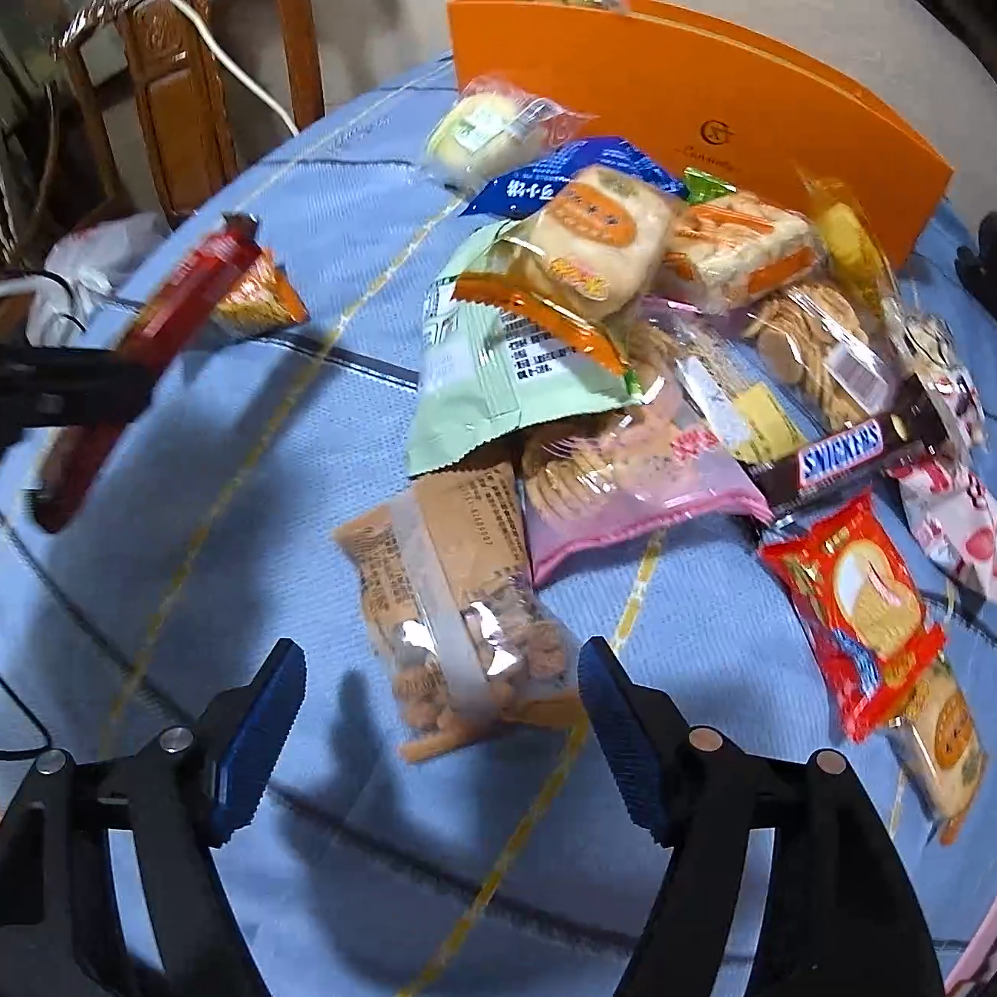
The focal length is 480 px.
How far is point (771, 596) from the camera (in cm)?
14.1
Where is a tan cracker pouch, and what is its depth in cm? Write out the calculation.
Position in the image: (449, 599)
Opposite edges: (369, 639), (532, 589)
Span in the image = √((532 - 369)² + (639 - 589)²) = 170 px
Real span ≈ 4.9 cm
Distance from the camera = focal length × real span / span in the image = 480 × 4.9 / 170 = 13.8 cm
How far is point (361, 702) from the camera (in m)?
0.148
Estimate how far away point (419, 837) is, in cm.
12.9
